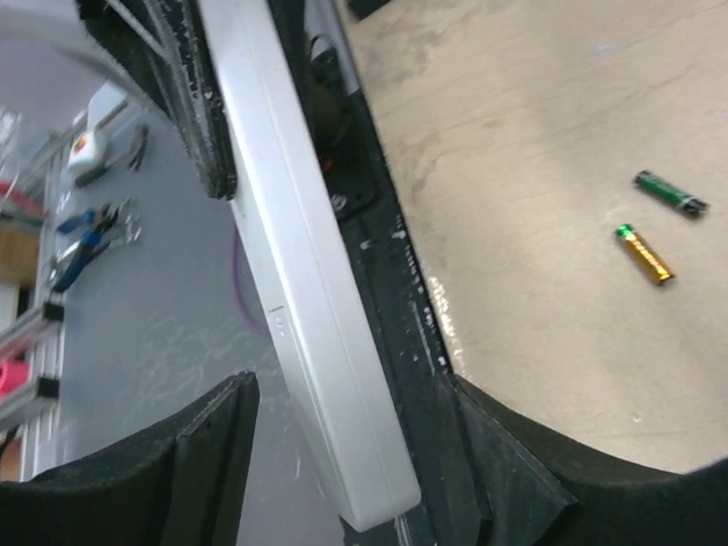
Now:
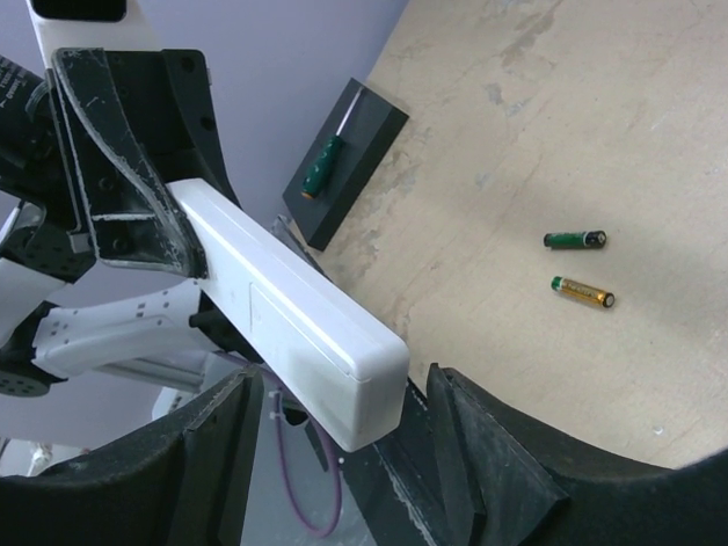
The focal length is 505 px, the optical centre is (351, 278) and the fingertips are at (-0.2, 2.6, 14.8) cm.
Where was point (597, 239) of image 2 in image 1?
[697, 211]
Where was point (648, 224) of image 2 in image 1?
out of view
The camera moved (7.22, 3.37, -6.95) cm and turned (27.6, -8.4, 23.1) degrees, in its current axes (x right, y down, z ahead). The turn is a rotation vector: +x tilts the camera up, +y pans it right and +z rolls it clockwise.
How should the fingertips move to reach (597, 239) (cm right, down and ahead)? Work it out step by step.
In image 1: (697, 211)
Lens distortion: small
Corrected for the turn = (697, 211) rotated by (-27.6, 8.4, -23.1) degrees = (799, 296)
Disparity in x = 799 - 597 = 202 px
Pixels from centre = 799 - 351 = 448 px
Depth = (focal length × move right - pixels from centre × move ahead) / disparity = (505 × 7.22 - 448 × (-6.95)) / 202 = (3646.1 - (-3113.6)) / 202 = 6759.7 / 202 = 33.5 cm
Right of the camera ≈ 16.5 cm
Down from the camera ≈ -2.6 cm
Offset = (right, down, depth) - fingertips = (16.5, -2.6, 33.5) - (-0.2, 2.6, 14.8) = (16.7, -5.2, 18.7) cm
Between the fingers? no
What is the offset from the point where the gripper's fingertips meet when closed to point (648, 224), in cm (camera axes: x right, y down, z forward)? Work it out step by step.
In image 1: out of view, so can't triangulate
Depth ≈ 31.5 cm
Right of the camera ≈ 18.7 cm
Down from the camera ≈ -3.4 cm
Offset = (right, down, depth) - fingertips = (18.7, -3.4, 31.5) - (-0.2, 2.6, 14.8) = (18.9, -6.0, 16.7) cm
Between the fingers? no
